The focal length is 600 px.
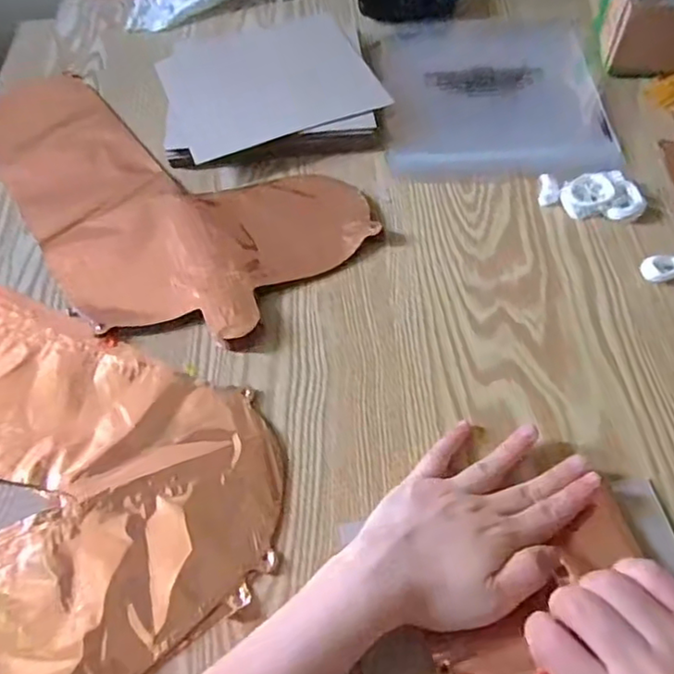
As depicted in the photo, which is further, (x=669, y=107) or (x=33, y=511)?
(x=669, y=107)

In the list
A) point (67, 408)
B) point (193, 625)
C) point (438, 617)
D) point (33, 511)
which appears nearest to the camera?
point (438, 617)

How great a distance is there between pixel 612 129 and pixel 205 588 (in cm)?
51.4

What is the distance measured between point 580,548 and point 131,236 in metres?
0.41

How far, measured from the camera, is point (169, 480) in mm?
387

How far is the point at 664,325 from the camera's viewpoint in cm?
44.8

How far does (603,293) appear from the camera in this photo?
1.520 feet

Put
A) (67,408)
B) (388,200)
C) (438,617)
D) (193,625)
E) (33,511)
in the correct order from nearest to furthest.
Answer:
(438,617) → (193,625) → (33,511) → (67,408) → (388,200)

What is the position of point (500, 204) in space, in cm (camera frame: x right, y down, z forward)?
(13.8, -11.3, 51.3)

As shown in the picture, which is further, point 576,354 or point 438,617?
point 576,354

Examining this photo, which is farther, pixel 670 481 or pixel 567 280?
pixel 567 280

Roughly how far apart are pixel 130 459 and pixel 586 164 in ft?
1.47

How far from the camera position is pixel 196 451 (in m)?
0.40

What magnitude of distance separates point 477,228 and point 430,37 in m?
0.28

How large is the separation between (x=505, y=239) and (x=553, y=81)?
216 millimetres

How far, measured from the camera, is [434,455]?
0.39m

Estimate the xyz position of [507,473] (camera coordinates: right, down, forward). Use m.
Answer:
(0.105, 0.084, 0.376)

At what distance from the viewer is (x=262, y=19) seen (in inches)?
27.26

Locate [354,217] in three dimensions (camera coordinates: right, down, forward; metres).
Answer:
(0.014, -0.102, 0.509)

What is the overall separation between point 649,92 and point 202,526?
0.56 metres

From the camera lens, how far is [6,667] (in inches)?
12.95

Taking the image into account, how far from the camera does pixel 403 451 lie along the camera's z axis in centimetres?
40.0

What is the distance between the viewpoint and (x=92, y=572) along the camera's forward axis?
357 mm
